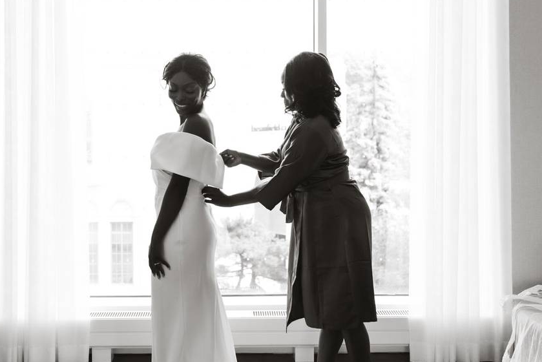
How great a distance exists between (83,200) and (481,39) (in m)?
2.20

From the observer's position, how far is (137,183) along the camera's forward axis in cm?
318

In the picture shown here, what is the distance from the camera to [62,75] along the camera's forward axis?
285cm

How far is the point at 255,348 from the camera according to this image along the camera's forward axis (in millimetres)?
3083

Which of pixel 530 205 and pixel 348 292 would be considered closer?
pixel 348 292

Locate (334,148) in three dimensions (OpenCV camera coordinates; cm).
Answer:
(24, -12, 211)

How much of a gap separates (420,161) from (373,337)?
97 cm

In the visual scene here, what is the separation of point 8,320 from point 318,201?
5.85ft

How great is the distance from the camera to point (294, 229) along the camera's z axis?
7.34 feet

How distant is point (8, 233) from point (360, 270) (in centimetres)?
182

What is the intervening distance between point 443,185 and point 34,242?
2.09m

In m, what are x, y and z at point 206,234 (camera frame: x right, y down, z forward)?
(-0.23, 0.19, 2.06)

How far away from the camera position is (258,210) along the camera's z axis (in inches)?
99.1

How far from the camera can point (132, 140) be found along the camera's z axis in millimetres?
3170

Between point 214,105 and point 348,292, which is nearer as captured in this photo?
point 348,292

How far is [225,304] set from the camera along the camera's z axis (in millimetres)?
3143

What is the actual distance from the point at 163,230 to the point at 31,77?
1348mm

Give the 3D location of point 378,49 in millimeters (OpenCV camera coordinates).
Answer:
(608, -740, 3212)

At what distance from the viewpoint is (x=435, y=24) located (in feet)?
9.43

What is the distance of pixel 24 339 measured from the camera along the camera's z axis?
2.88m
